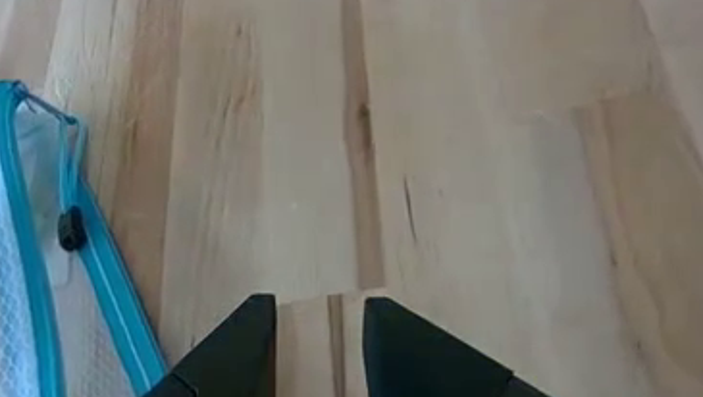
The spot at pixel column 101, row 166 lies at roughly 27.6 cm from the camera.
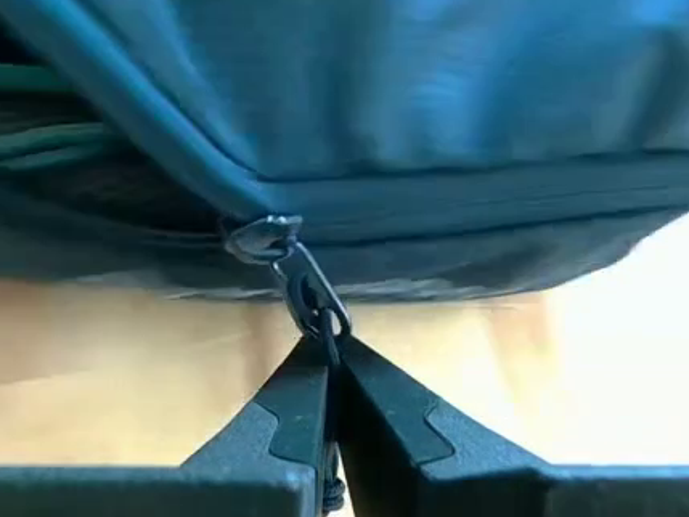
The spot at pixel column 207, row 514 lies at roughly 3.3 cm from the camera.
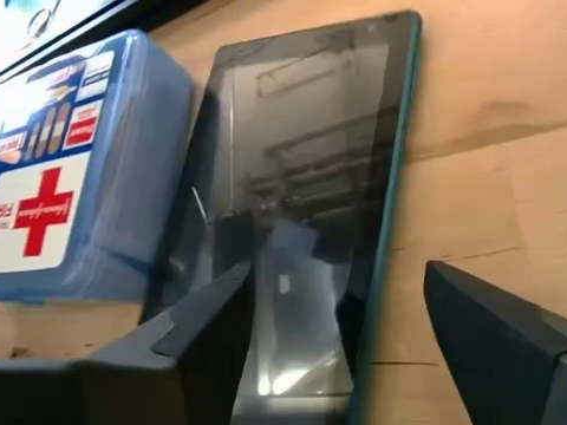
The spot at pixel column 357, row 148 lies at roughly 14.6 cm from the camera.
